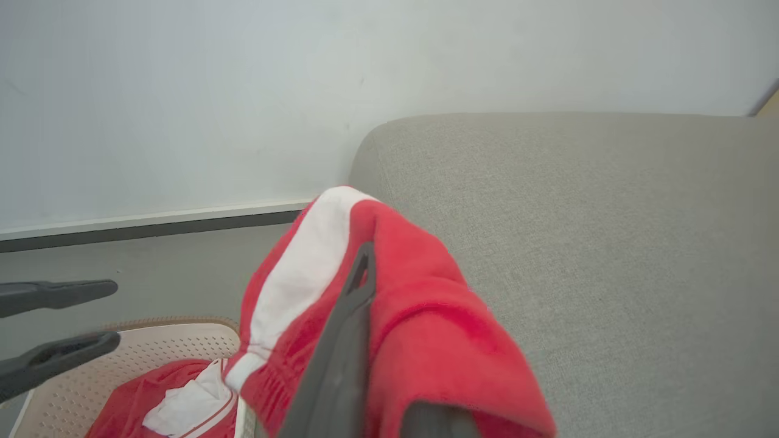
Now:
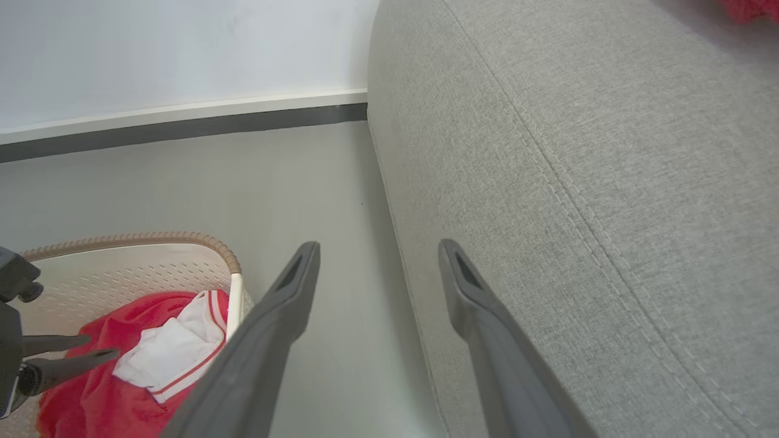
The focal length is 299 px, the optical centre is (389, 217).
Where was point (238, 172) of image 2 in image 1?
[245, 259]
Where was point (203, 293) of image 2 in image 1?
[217, 360]
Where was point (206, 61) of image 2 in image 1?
[231, 178]
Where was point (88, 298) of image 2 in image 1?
[126, 364]
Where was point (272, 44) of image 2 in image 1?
[281, 169]
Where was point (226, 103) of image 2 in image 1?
[241, 205]
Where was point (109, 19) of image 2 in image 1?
[165, 152]
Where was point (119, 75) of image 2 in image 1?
[163, 186]
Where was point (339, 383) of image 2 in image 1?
out of view
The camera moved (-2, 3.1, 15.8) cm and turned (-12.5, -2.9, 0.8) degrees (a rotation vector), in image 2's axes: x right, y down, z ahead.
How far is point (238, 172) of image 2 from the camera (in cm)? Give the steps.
In image 1: (245, 259)
Lens distortion: small
Corrected for the turn = (245, 259) rotated by (12.5, 2.9, -0.8) degrees = (264, 195)
Parallax in x = 264 − 238 = 26 px
Pixels from centre = 264 − 389 = -125 px
Depth = (focal length × move right − pixels from centre × move ahead) / parallax = (299 × (-2) − (-125) × 15.8) / 26 = (-598 − (-1975)) / 26 = 1377 / 26 = 53.0 cm
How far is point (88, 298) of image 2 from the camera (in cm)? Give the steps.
In image 1: (126, 364)
Lens distortion: too large to triangulate
Depth by eye ≈ 33.6 cm
